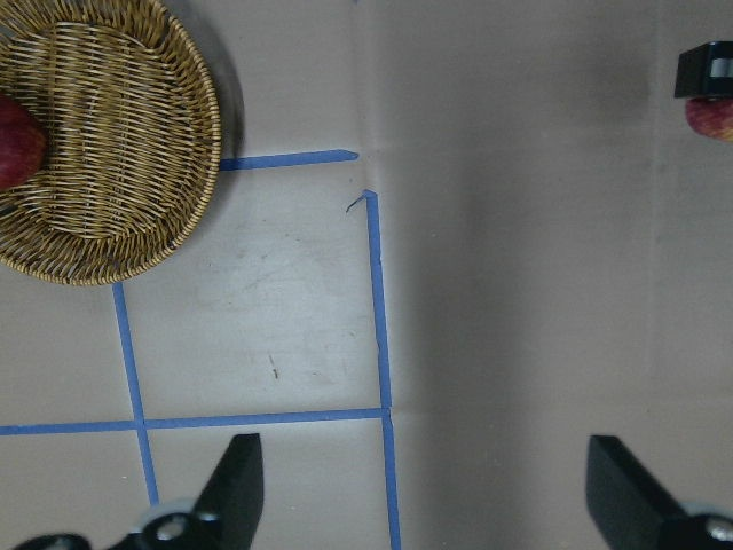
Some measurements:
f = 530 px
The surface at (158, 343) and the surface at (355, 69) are 0.304 m apart.
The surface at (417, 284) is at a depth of 0.473 m.
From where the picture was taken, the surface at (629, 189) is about 0.449 m away.
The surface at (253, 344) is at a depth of 0.490 m.
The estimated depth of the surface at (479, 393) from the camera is 0.490 m.
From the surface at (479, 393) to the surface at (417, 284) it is 0.118 m.
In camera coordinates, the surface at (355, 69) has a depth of 0.441 m.
